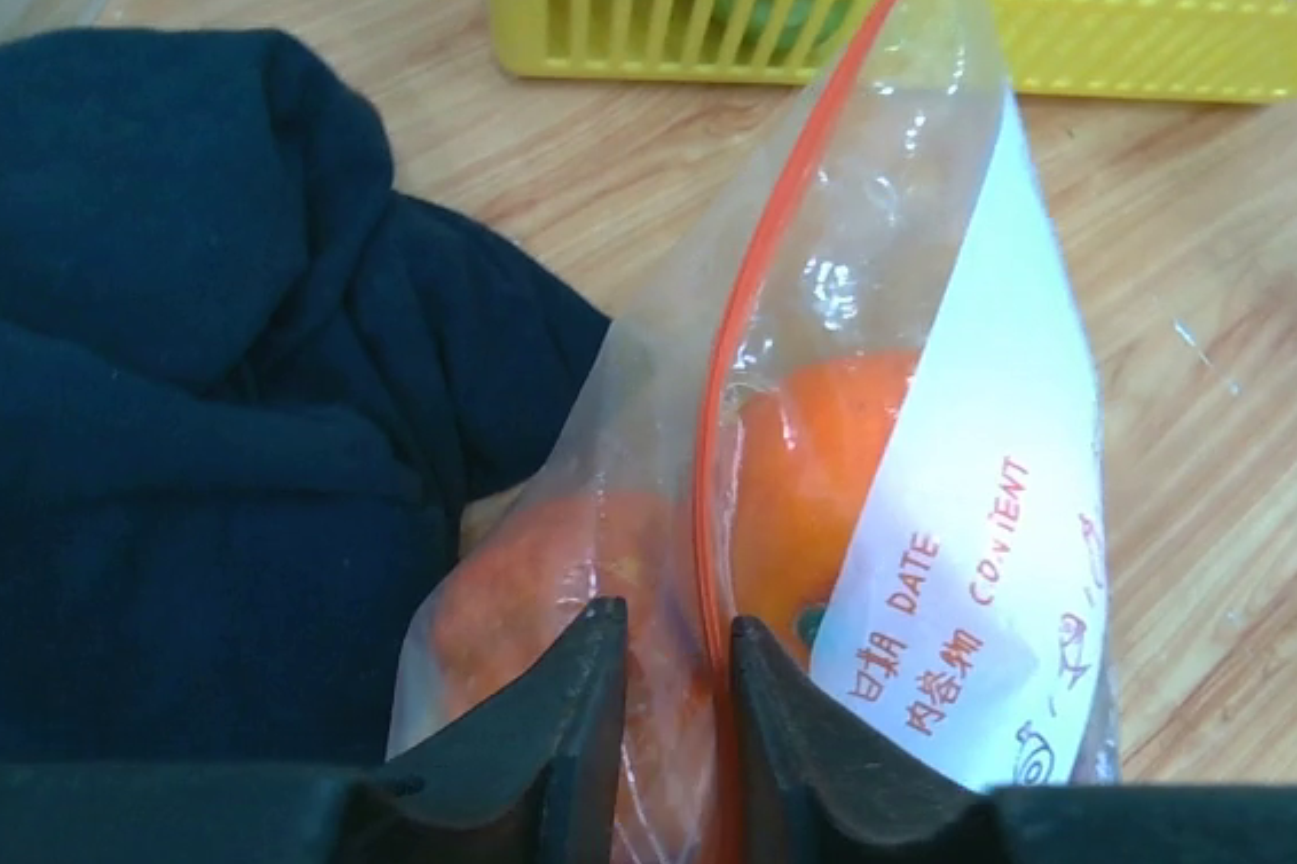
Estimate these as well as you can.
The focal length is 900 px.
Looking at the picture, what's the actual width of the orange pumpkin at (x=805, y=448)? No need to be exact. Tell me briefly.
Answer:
About 23 mm.
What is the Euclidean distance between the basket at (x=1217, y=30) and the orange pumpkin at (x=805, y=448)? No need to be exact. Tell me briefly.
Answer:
Roughly 342 mm.
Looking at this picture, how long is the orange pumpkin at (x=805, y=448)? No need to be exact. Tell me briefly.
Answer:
Somewhere around 47 mm.
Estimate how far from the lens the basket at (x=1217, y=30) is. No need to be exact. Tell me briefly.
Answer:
I'd estimate 355 mm.
